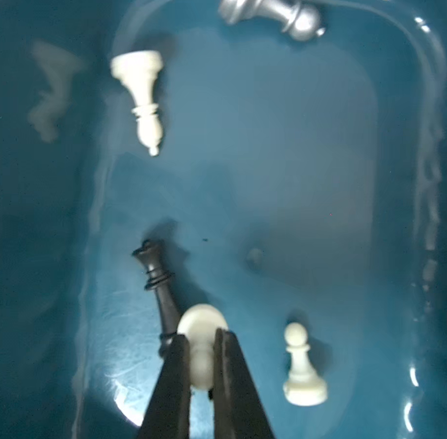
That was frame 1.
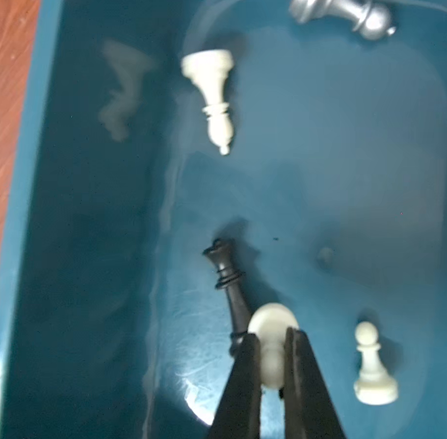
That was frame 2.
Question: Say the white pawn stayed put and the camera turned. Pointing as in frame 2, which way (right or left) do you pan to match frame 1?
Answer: right

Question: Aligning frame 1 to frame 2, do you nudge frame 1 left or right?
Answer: right

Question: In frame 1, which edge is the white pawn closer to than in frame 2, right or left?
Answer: left

